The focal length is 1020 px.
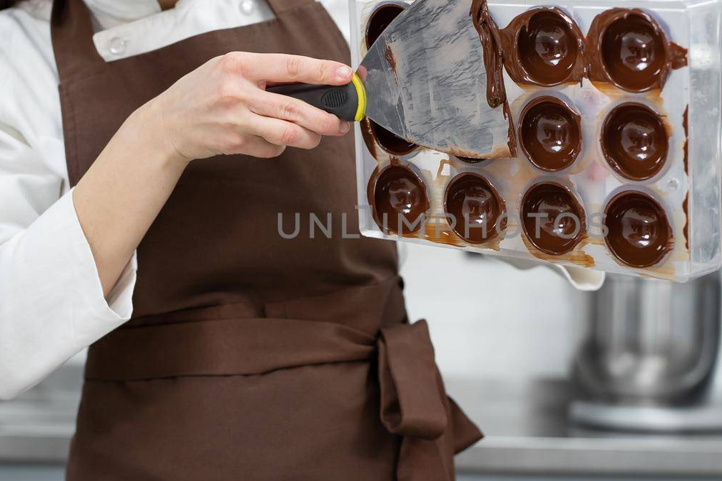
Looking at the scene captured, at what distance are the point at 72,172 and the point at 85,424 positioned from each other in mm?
254

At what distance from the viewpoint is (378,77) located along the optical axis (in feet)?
2.98

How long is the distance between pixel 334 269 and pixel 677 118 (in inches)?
15.1

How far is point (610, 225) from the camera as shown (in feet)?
2.84

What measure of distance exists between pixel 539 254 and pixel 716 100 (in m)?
0.21

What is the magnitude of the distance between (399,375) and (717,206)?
1.17 ft

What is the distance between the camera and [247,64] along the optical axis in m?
0.83

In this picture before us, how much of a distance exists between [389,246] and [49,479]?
0.90m

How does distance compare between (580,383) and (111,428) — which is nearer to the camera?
(111,428)

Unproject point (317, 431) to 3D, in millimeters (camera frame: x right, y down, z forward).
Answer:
(-41, 183, 992)

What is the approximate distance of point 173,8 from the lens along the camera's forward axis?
106 centimetres

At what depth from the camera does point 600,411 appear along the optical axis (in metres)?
1.84

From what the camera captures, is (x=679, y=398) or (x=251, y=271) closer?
(x=251, y=271)

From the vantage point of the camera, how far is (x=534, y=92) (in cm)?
89

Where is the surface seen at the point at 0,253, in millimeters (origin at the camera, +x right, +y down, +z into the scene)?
(-303, 11, 888)

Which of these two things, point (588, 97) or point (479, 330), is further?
point (479, 330)

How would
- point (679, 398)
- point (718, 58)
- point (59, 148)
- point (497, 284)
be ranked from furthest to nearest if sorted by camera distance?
point (497, 284), point (679, 398), point (59, 148), point (718, 58)

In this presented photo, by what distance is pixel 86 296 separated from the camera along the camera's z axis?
87 centimetres

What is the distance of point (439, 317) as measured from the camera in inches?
86.5

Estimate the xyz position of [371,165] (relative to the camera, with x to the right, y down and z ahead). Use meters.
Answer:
(0.01, -0.07, 0.99)

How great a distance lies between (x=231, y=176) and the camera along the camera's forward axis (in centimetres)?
103

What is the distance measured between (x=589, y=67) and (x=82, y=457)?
0.62 m

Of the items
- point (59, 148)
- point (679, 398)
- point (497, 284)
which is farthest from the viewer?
point (497, 284)
